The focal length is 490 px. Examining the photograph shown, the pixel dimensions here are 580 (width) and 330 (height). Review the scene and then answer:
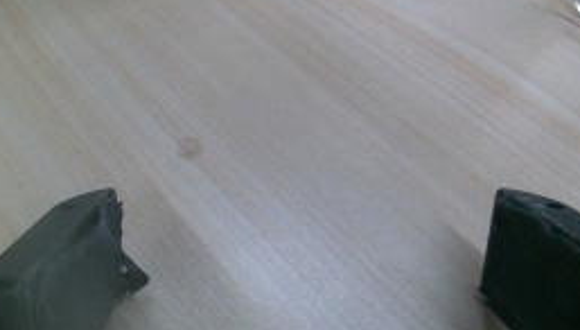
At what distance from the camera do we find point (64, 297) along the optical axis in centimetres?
6.7

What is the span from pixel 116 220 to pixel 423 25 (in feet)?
0.336

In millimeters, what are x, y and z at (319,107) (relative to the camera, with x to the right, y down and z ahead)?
(7, -15, 128)

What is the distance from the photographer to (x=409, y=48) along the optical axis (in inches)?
5.50

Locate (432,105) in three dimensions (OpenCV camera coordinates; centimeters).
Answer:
(3.6, -1.5, 12.9)

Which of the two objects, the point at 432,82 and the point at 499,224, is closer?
the point at 499,224

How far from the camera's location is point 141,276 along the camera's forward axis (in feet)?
0.327

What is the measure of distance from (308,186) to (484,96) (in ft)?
0.178

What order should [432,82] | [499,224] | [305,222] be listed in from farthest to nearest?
[432,82]
[305,222]
[499,224]

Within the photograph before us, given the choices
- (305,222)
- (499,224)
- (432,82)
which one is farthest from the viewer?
(432,82)

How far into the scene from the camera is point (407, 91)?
0.431 ft

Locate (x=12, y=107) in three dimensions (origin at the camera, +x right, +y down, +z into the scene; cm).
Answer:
(-7.2, -1.5, 12.4)

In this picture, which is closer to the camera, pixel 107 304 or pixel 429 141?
pixel 107 304

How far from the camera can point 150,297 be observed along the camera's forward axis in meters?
0.099

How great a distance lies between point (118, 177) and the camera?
0.374ft

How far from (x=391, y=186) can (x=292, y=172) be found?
0.077 ft

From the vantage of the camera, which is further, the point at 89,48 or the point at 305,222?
the point at 89,48

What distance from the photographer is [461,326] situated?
0.099 meters

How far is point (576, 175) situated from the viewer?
120 millimetres

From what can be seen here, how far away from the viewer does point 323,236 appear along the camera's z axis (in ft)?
0.355

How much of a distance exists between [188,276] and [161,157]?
3.1 cm

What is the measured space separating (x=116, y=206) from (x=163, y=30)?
2.77 inches

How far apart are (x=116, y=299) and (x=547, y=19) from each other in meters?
0.140
